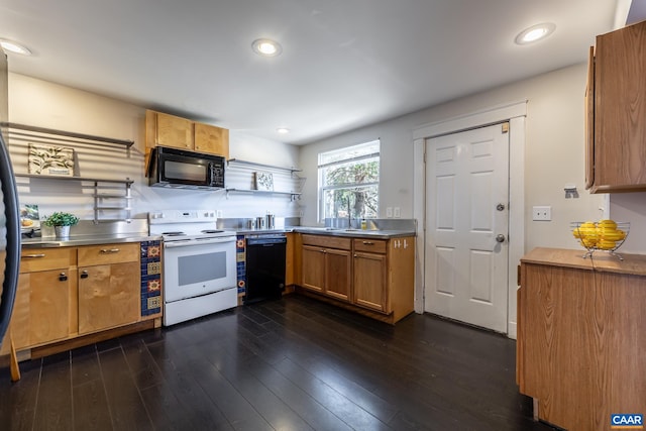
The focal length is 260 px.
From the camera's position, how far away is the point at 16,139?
7.41ft

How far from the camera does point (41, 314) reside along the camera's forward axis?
1.95 meters

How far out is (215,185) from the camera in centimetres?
311

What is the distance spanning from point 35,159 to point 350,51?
9.37 feet

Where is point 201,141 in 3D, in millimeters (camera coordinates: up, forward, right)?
(865, 3049, -1428)

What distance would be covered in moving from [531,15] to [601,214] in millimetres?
1503

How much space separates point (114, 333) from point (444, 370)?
2.78 m

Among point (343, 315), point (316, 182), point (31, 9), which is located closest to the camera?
point (31, 9)

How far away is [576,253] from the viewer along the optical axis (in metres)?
1.64

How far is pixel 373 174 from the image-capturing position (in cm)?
349

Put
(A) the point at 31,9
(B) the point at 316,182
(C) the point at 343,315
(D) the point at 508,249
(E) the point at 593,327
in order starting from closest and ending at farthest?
(E) the point at 593,327, (A) the point at 31,9, (D) the point at 508,249, (C) the point at 343,315, (B) the point at 316,182

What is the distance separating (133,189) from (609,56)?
383 centimetres

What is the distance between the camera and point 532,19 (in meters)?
1.57

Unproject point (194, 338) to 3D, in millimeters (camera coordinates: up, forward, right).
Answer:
(-1097, 2312, -1146)

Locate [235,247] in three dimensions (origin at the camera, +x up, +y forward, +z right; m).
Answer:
(-0.38, 3.07, -1.03)

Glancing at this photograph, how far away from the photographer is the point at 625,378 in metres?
1.18

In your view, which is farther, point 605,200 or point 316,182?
point 316,182

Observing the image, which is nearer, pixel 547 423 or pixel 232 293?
pixel 547 423

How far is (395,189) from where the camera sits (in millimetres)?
3188

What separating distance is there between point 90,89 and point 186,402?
2.90 metres

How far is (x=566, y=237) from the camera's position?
2102 millimetres

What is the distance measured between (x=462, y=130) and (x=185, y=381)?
320cm

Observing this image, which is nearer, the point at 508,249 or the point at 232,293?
the point at 508,249
